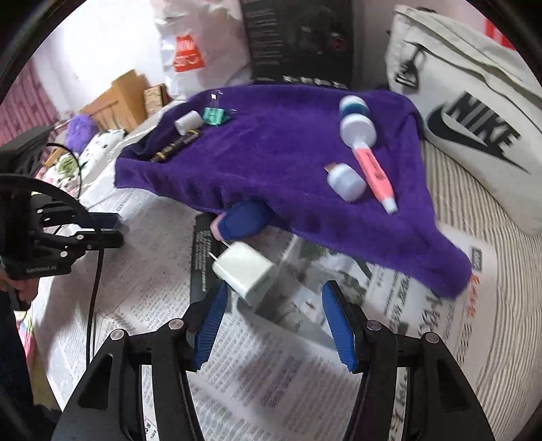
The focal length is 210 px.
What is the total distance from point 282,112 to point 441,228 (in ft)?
0.792

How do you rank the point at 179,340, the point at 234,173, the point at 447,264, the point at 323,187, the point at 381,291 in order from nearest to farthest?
the point at 179,340 < the point at 447,264 < the point at 381,291 < the point at 323,187 < the point at 234,173

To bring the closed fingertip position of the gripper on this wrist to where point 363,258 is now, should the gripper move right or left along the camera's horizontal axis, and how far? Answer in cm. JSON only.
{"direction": "right", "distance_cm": 5.8}

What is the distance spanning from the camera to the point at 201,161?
21.4 centimetres

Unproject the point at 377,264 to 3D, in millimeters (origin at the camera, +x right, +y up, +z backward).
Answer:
(69, -23, -128)

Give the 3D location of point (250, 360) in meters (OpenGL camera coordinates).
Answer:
(-0.015, -0.077, -0.106)

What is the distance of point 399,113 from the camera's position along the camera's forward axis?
0.612 feet

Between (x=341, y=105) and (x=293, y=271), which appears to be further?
(x=341, y=105)

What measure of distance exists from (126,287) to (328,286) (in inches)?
6.35

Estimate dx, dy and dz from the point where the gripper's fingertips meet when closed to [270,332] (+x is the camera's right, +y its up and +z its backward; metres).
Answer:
(-0.004, -0.025, 0.014)

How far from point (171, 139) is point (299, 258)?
0.842 ft

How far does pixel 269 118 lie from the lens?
0.252 metres

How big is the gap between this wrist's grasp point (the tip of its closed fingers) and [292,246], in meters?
0.033

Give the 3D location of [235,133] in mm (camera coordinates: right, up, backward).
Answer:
(-50, 121, -239)

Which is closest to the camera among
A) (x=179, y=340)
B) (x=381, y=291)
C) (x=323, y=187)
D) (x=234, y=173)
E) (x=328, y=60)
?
(x=179, y=340)

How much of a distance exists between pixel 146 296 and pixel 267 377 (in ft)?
0.356

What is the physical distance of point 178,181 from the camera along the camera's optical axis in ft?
0.532

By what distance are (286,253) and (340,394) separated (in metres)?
0.101

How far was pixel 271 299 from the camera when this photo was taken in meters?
0.128

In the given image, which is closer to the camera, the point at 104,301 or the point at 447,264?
the point at 447,264

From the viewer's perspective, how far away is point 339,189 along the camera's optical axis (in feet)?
0.494

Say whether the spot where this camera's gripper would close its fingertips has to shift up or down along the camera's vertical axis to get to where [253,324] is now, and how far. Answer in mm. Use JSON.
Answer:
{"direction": "down", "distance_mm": 21}

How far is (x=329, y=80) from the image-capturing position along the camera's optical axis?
293 mm

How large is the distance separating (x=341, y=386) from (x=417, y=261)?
8.7cm

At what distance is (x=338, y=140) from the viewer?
0.672ft

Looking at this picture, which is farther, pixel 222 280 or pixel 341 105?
pixel 341 105

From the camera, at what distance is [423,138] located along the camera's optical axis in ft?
0.679
